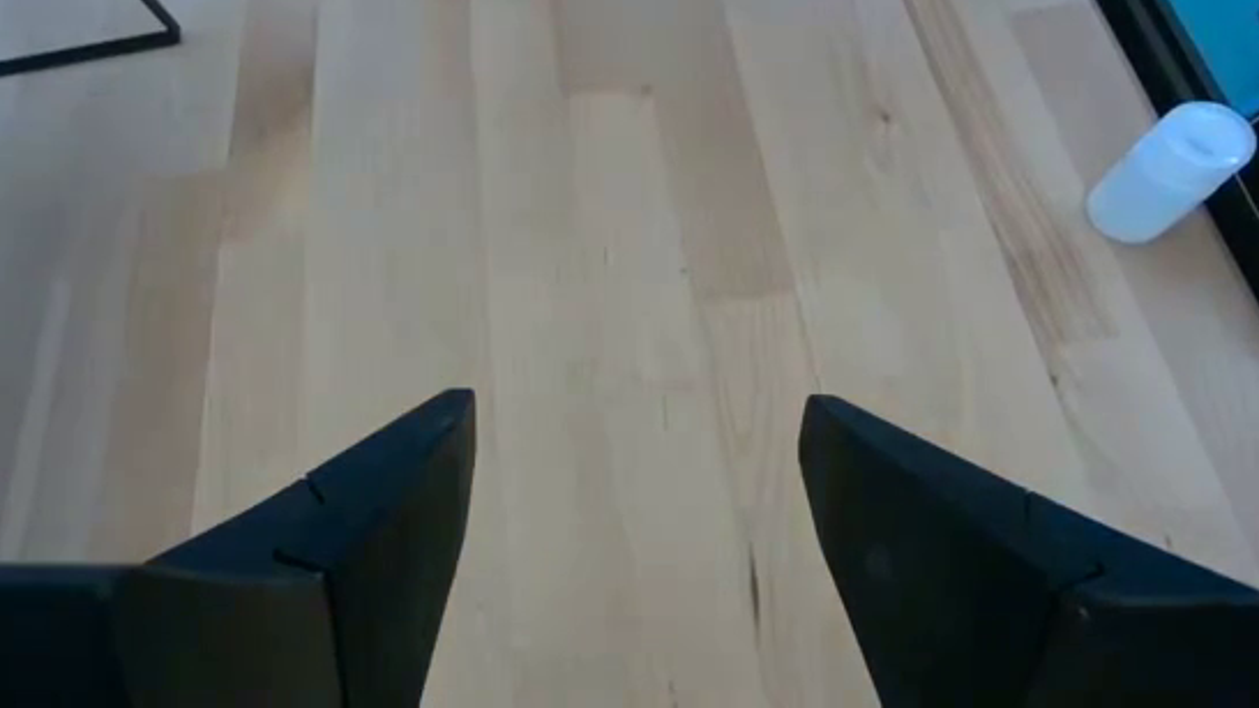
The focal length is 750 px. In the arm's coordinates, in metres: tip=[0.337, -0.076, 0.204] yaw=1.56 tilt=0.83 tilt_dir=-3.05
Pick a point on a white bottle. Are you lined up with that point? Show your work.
White bottle: pixel (1195, 146)
Going straight down, the gripper lands at: (660, 590)
Gap right in the image ≈ 0.212 m
Gap up in the image ≈ 0.147 m
Image right, in the arm's axes = (cos(yaw), sin(yaw)) = (cos(1.56), sin(1.56)) = (0.011, 1.000)
Image up, in the arm's axes = (-sin(yaw), cos(yaw)) = (-1.000, 0.011)
Move = gap right × image right + gap up × image up = 0.212 × (0.011, 1.000) + 0.147 × (-1.000, 0.011) = (-0.145, 0.214) m
Goal = tip + move = (0.337, -0.076) + (-0.145, 0.214) = (0.192, 0.138) m
Length of the move = √((-0.145)² + 0.214²) = 0.258 m
Lined up (within 0.02 m)? 0.258 ≥ 0.02, so no
